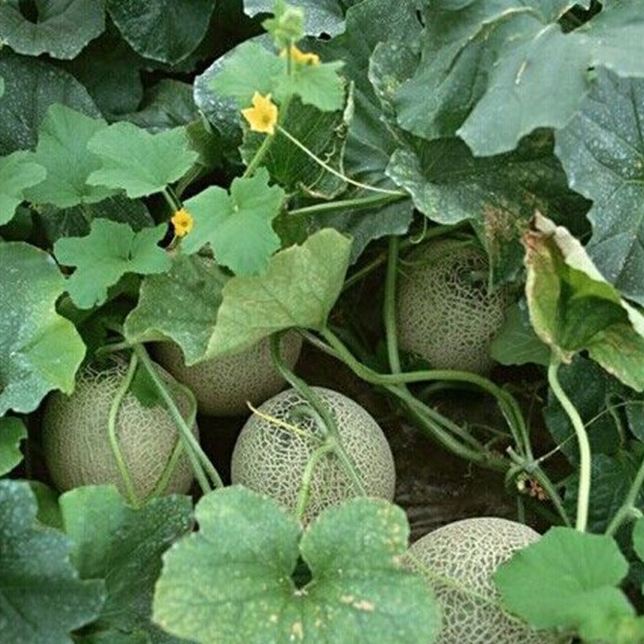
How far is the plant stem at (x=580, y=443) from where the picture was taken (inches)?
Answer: 60.1 in.
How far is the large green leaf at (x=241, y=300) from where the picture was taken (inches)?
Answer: 60.2 in.
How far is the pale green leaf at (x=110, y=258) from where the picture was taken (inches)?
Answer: 62.2 in.
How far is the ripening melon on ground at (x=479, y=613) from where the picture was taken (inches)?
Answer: 59.0 in.
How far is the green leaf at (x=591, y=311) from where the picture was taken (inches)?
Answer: 59.8 in.
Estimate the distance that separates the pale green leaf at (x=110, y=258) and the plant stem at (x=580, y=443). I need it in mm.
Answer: 420 mm.
